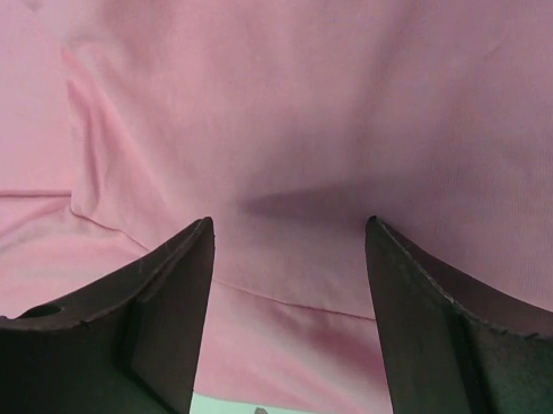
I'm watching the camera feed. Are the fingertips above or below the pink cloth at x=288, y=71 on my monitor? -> Below
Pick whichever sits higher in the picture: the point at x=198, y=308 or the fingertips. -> The fingertips
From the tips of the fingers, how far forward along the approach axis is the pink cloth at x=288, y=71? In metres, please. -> 0.037
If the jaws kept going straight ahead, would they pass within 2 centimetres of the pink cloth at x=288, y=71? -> No
